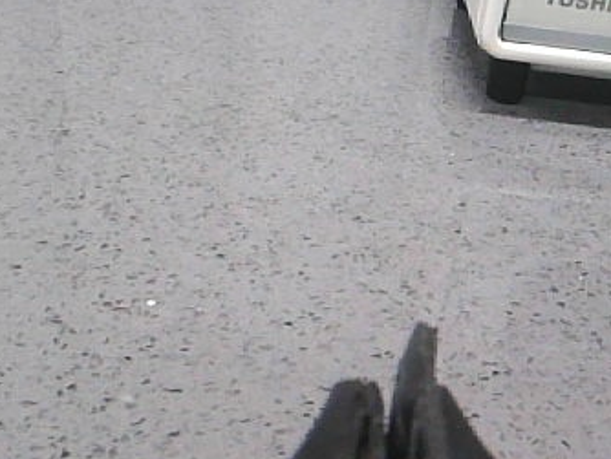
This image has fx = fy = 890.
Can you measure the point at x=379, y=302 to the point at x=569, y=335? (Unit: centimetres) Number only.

5.4

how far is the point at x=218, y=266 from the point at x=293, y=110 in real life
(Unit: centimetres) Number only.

12.0

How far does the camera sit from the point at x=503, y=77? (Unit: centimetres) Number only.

37.8

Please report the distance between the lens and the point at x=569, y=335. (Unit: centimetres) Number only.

24.2

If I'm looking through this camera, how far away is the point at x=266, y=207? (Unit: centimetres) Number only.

29.0

